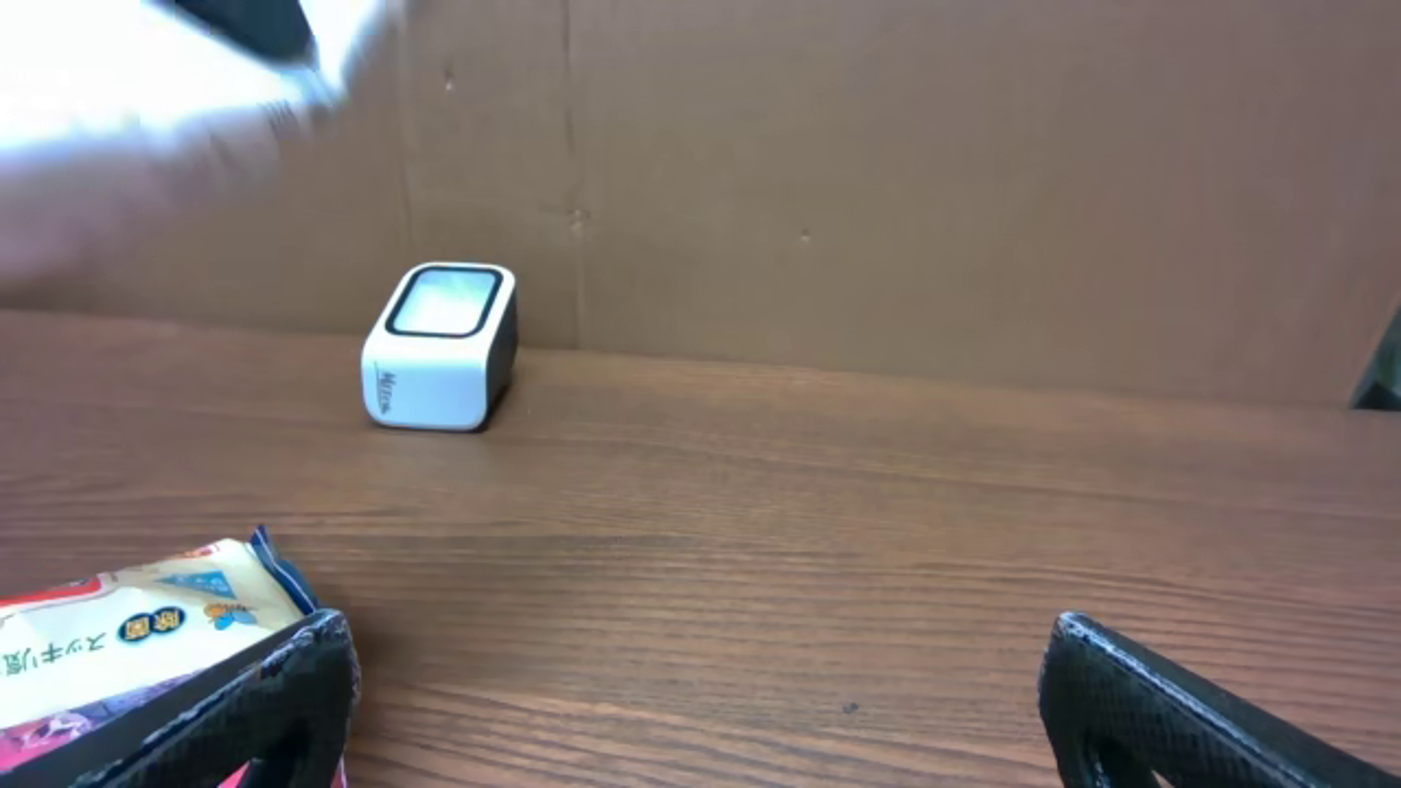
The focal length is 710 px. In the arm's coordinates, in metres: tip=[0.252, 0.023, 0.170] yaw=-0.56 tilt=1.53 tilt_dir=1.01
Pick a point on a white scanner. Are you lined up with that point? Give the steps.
White scanner: at (438, 346)
Going straight down, the gripper lands: below the image
Error right in the image ≈ -0.177 m
Error up in the image ≈ 0.381 m
Image right, in the arm's axes = (cos(yaw), sin(yaw)) = (cos(-0.56), sin(-0.56)) = (0.847, -0.531)
Image up, in the arm's axes = (-sin(yaw), cos(yaw)) = (0.531, 0.847)
Move = error right · image right + error up · image up = -0.177 · (0.847, -0.531) + 0.381 · (0.531, 0.847) = (0.052, 0.417) m
Target = tip + move = (0.252, 0.023) + (0.052, 0.417) = (0.304, 0.440) m
Length of the move = √(0.052² + 0.417²) = 0.420 m
Lined up (within 0.02 m)? 0.420 ≥ 0.02, so no
